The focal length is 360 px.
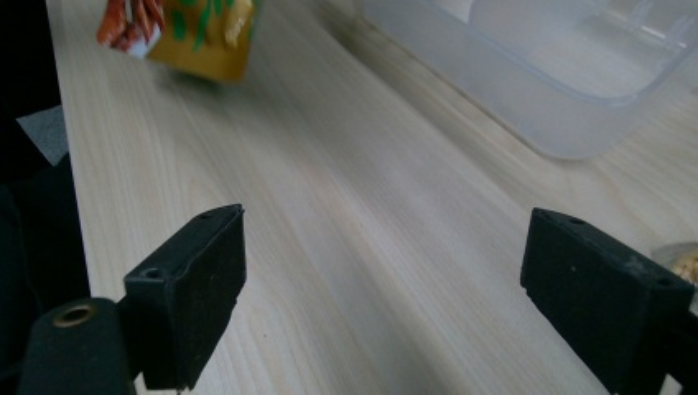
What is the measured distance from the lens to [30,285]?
0.800 ft

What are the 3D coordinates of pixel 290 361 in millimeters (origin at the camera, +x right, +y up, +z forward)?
(-25, -71, 155)

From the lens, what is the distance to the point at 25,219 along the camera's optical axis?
0.945 feet

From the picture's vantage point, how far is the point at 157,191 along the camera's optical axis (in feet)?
0.72

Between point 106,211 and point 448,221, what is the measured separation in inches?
7.88

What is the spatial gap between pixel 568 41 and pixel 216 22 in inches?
8.86

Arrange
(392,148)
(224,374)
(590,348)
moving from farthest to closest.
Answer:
(392,148), (224,374), (590,348)

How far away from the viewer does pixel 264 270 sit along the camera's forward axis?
180 millimetres

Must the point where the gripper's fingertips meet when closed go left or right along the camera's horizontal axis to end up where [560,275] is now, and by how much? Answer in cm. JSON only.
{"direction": "right", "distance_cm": 4.0}

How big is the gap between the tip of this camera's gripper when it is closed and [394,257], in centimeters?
6.7

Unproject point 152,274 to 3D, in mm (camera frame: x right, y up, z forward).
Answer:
(-35, -14, 63)

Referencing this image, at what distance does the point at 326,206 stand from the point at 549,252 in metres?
0.12

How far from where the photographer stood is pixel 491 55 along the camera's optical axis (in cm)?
17.7

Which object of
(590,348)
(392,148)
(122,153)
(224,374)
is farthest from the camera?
(122,153)

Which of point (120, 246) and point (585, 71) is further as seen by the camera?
point (585, 71)

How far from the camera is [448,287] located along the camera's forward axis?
0.536 feet

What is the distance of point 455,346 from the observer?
149 millimetres

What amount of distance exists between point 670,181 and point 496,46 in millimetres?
111

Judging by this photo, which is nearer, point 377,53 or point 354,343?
point 354,343

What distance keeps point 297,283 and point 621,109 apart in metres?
0.16

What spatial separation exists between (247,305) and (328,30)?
0.728 feet

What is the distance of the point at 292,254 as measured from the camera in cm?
18.2

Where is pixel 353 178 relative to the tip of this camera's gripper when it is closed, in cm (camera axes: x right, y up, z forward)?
(-0.6, 1.7, 9.1)

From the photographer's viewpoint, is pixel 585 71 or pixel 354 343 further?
pixel 585 71

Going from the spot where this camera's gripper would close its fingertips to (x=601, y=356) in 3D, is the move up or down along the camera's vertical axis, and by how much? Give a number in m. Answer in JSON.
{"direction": "down", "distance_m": 0.025}

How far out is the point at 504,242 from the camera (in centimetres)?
17.1

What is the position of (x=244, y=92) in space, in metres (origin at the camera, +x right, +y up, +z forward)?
(-0.075, 0.076, 0.259)
